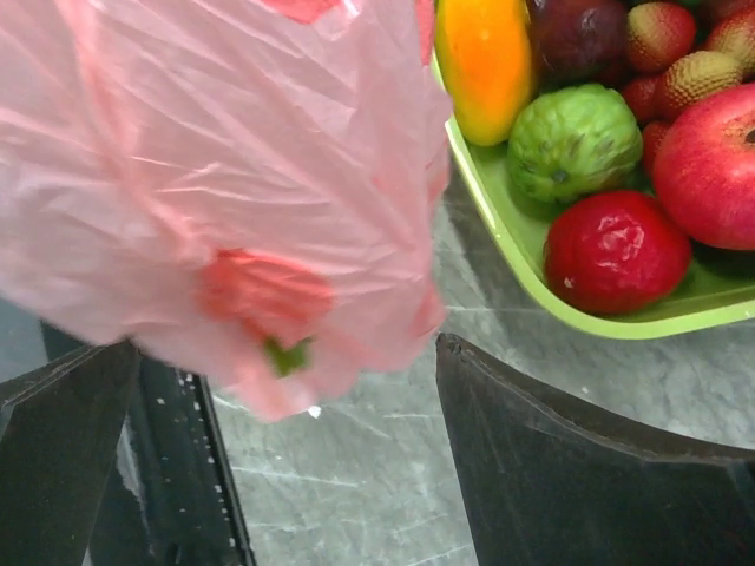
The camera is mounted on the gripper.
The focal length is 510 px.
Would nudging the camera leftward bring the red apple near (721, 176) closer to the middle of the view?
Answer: No
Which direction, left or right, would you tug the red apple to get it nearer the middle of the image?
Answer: Left
